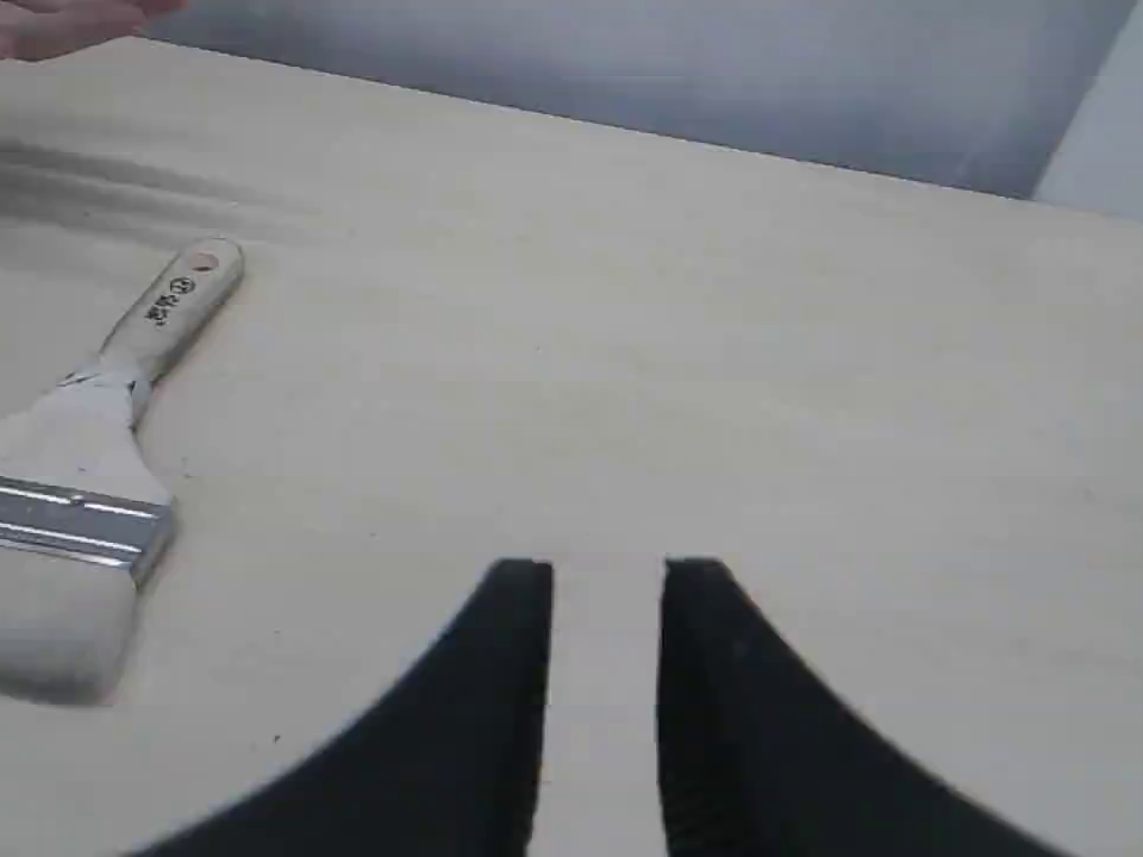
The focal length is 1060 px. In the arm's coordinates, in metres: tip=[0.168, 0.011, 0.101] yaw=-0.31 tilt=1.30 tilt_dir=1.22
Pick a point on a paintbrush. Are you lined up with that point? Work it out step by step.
Paintbrush: pixel (17, 501)
Going straight down, the gripper lands: below the image
Error right in the image ≈ -0.148 m
Error up in the image ≈ 0.149 m
Image right, in the arm's axes = (cos(yaw), sin(yaw)) = (cos(-0.31), sin(-0.31)) = (0.952, -0.305)
Image up, in the arm's axes = (-sin(yaw), cos(yaw)) = (0.305, 0.952)
Move = error right × image right + error up × image up = -0.148 × (0.952, -0.305) + 0.149 × (0.305, 0.952) = (-0.095, 0.187) m
Goal = tip + move = (0.168, 0.011) + (-0.095, 0.187) = (0.073, 0.198) m
Distance to move = √((-0.095)² + 0.187²) = 0.210 m
Lined up (within 0.02 m)? 0.210 ≥ 0.02, so no
